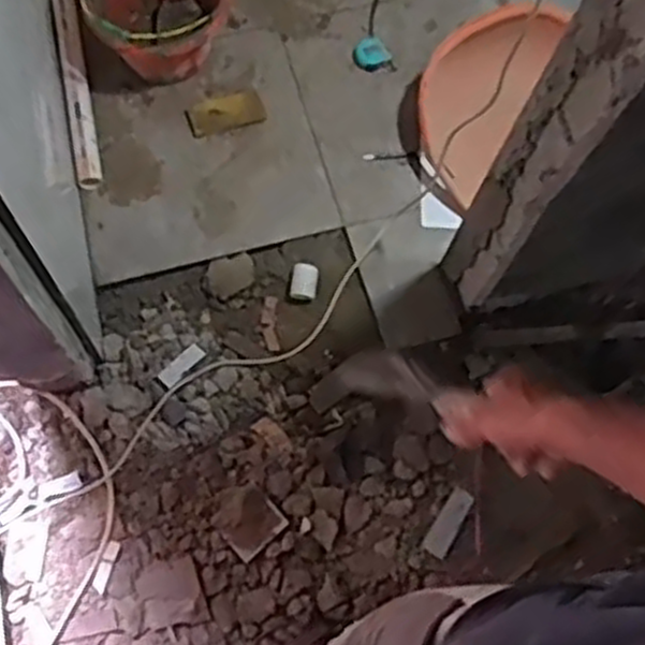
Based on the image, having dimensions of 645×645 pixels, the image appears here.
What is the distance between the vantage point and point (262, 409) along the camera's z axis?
158.2cm

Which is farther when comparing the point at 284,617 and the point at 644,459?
the point at 284,617

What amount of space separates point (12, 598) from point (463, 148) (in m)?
1.17

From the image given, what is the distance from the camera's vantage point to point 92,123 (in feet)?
5.59

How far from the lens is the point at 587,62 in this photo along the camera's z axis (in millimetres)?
997

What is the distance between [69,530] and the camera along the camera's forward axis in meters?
1.46

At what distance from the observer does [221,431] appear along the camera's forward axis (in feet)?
5.11

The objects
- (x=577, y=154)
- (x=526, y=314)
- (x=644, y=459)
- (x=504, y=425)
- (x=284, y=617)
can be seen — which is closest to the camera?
(x=644, y=459)

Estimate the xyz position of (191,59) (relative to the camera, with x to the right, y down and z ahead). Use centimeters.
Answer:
(-28.6, -57.4, 179.9)

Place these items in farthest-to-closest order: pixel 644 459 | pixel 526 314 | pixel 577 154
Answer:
pixel 526 314 → pixel 577 154 → pixel 644 459

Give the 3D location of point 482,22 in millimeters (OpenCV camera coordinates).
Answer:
(295, -558, 1567)

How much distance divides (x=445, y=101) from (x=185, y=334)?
68.3cm

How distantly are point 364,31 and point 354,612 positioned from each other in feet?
4.03

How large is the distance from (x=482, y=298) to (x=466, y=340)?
11.9 cm

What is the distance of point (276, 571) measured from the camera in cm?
146.8

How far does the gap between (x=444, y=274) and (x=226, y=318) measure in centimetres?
43.4

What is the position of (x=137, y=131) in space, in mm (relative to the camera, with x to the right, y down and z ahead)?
(-385, -399, 1718)

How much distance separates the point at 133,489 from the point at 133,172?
0.65 metres

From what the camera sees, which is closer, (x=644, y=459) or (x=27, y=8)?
(x=644, y=459)

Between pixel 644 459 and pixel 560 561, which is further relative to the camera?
pixel 560 561

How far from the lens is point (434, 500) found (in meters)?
1.53

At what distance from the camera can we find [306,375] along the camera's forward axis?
5.296 ft

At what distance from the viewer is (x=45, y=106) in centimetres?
164.6
